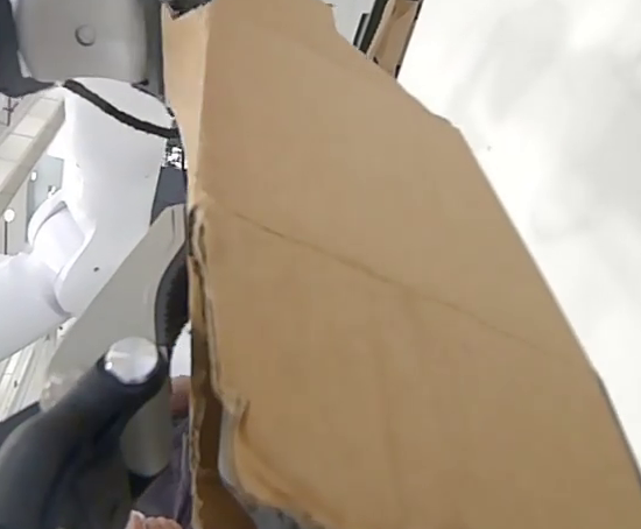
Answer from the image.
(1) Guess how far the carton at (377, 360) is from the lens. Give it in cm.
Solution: 7.8 cm.
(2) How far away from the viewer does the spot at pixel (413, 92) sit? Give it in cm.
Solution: 56.3 cm.
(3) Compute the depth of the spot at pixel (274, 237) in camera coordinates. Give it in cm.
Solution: 8.1 cm.
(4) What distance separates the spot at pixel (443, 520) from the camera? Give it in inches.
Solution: 2.8 in.
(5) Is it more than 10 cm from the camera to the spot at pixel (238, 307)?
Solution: No.
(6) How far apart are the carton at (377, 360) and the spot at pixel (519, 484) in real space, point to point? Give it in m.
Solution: 0.024 m.
